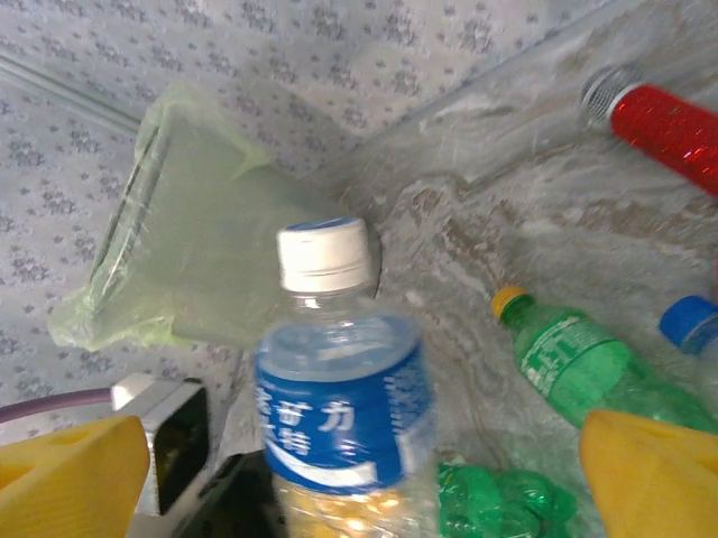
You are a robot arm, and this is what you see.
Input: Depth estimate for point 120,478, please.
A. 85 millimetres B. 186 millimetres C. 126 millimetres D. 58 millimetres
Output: A. 85 millimetres
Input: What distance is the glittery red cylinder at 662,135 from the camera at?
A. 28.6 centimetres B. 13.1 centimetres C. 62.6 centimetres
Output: A. 28.6 centimetres
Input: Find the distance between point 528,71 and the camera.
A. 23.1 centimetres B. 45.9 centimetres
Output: B. 45.9 centimetres
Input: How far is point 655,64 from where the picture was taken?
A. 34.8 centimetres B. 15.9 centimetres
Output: A. 34.8 centimetres
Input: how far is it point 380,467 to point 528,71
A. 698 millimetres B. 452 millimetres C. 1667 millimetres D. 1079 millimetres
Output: B. 452 millimetres
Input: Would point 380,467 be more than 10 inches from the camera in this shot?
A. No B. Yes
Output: A. No
